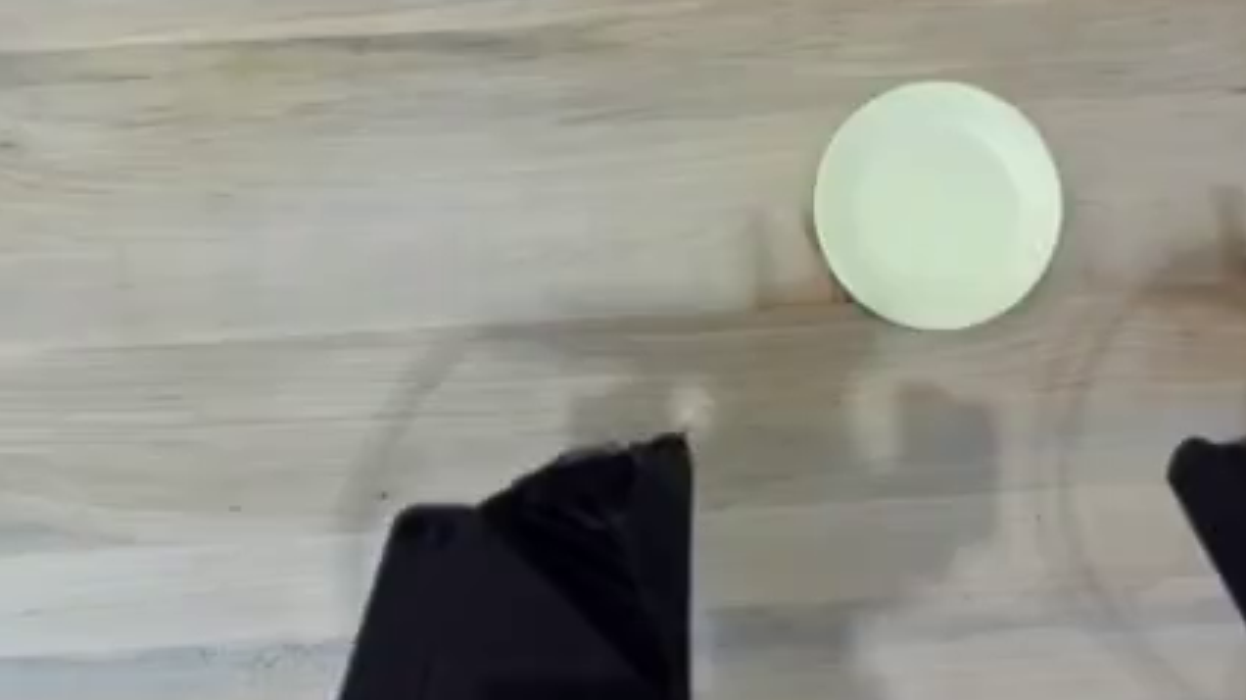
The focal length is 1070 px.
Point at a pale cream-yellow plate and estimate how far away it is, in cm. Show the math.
Location: (938, 213)
Opposite edges: (815, 205), (1062, 205)
Apparent size = 1062 − 815 = 247 px
Physical size ≈ 11.4 cm
Depth = focal length × physical size / apparent size = 1070 × 11.4 / 247 = 49.4 cm
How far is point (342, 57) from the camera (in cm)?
49.4
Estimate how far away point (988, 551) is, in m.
0.500
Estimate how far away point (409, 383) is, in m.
0.493
